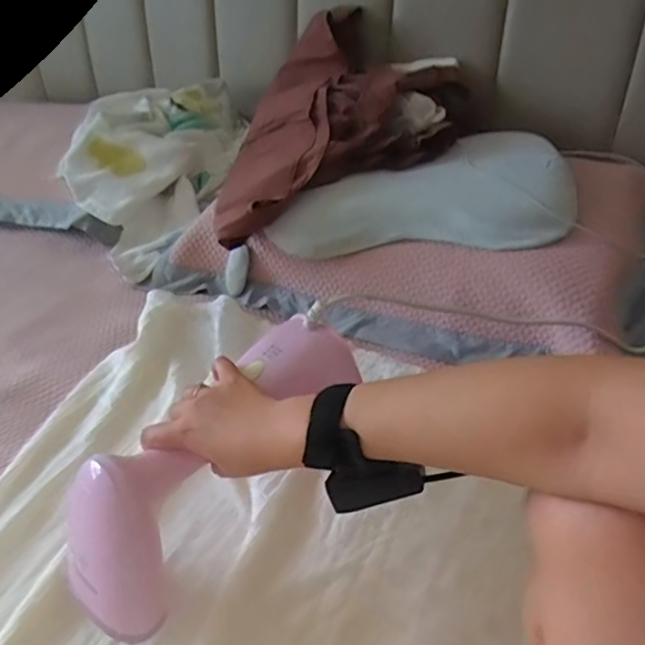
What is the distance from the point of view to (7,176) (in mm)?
969

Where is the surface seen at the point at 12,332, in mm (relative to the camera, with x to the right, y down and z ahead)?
(-407, 13, 752)

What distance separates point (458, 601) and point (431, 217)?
42.4 centimetres

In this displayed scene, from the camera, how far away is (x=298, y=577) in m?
0.49

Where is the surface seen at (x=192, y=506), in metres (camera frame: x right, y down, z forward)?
(-0.126, 0.179, 0.557)

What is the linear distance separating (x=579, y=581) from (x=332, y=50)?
780 millimetres

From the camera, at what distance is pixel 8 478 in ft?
1.91

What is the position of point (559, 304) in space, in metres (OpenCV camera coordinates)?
(0.255, -0.020, 0.618)

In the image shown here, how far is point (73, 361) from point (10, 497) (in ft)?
0.64

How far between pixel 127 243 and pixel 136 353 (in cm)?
29.0

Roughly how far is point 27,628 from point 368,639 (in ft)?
0.89

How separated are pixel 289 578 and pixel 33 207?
2.546ft

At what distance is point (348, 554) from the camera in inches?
20.39

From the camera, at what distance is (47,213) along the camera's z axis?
3.120 feet

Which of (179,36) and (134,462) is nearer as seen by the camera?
(134,462)

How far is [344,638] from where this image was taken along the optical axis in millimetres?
440

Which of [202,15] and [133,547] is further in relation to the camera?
[202,15]

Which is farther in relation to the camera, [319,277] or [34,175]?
[34,175]

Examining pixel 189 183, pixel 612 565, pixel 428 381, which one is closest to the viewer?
pixel 612 565

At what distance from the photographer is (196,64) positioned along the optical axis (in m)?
1.09

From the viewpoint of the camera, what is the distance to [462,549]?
50.5 cm

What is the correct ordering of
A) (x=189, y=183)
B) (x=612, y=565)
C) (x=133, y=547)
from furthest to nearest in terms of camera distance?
(x=189, y=183)
(x=133, y=547)
(x=612, y=565)

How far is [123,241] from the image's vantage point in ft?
2.99
